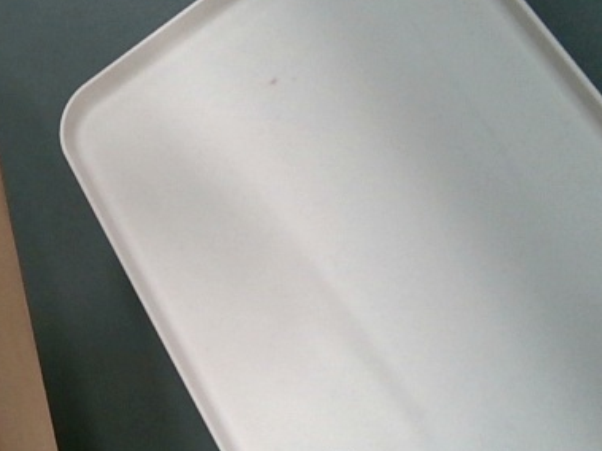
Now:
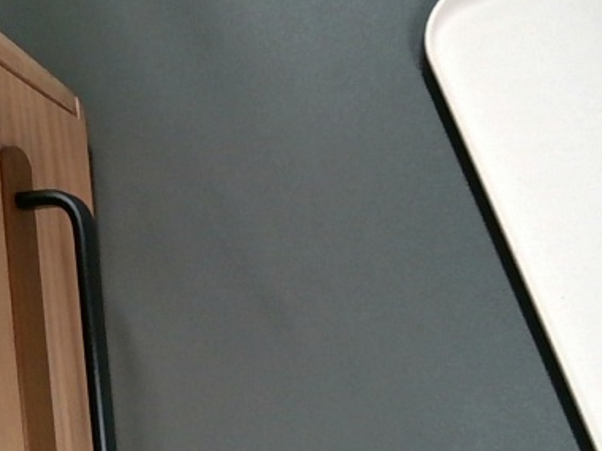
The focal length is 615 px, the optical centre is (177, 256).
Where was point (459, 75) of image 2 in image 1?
[98, 162]
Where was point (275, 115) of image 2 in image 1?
out of view
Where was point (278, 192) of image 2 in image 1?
out of view
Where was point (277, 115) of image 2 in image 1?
out of view
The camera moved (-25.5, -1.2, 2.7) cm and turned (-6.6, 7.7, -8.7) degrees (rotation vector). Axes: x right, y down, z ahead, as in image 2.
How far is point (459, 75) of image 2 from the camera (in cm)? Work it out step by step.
Match in image 1: (98, 162)
Lens distortion: small
Without the rotation = (98, 162) rotated by (6.6, -7.7, 8.7) degrees = (31, 67)
Parallax in x = 31 - 459 = -428 px
Pixels from centre = 31 - 177 = -146 px
Depth = (focal length * move right - pixels from centre * move ahead) / parallax = (615 * (-25.5) - (-146) * 2.7) / (-428) = (-15682.5 - (-394.2)) / (-428) = -15288.3 / (-428) = 35.7 cm
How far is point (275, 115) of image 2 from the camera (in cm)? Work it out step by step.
Match in image 1: out of view, so can't triangulate
Estimated depth: about 37.4 cm
